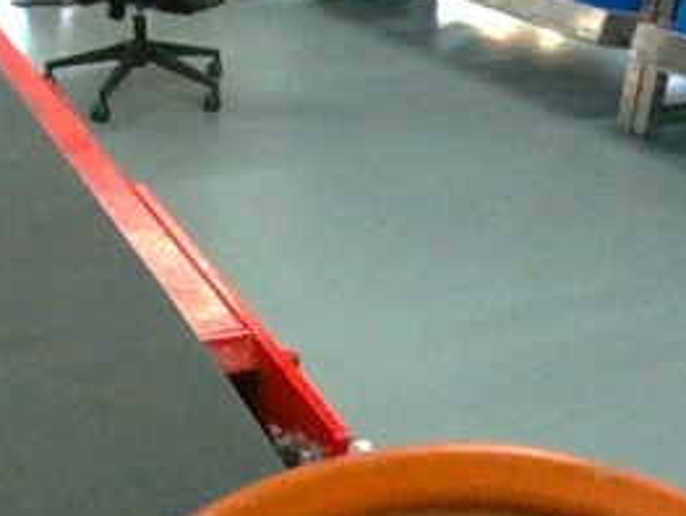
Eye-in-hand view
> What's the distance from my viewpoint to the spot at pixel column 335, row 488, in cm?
roughly 7.9 centimetres
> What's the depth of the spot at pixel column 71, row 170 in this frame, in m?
roughly 0.775 metres
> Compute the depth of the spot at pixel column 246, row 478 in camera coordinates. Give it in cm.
roughly 47.0 centimetres
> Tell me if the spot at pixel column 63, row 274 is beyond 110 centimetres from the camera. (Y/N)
N
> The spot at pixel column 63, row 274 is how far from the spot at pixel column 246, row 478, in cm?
roughly 21.5 centimetres
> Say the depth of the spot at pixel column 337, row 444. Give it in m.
roughly 0.504 metres
